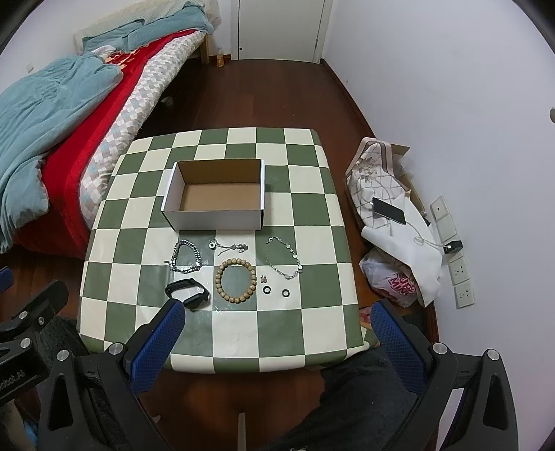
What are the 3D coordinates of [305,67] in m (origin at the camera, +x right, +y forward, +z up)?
(0.273, 1.809, 1.601)

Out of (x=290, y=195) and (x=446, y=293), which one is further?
(x=446, y=293)

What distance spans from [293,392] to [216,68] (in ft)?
8.00

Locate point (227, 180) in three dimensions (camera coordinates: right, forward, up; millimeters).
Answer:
(-104, 453, 95)

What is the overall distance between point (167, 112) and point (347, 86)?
137.2 cm

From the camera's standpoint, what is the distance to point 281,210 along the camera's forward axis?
1.448ft

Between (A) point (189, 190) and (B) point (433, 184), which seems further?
(B) point (433, 184)

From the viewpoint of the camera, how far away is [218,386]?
23.44 inches

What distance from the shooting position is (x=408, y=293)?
2.118 feet

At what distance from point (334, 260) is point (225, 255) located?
0.20 meters

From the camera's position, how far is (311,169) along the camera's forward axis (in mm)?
502

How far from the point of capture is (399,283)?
0.66m

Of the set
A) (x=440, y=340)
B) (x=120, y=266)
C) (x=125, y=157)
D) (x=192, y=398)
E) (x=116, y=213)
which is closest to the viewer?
(x=120, y=266)

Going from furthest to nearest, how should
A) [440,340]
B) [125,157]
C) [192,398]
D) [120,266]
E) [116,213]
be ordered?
1. [440,340]
2. [192,398]
3. [125,157]
4. [116,213]
5. [120,266]

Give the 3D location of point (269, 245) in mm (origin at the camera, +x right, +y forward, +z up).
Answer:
(-15, 403, -37)

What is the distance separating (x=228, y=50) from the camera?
168.2 cm

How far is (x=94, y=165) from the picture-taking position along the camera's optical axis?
44.7 centimetres

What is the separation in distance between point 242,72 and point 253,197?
178.5cm

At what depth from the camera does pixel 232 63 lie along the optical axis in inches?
68.95

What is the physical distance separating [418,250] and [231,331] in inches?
25.16

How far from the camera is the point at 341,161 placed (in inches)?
45.62

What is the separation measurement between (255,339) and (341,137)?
1273mm

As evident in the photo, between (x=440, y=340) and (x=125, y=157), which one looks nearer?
(x=125, y=157)
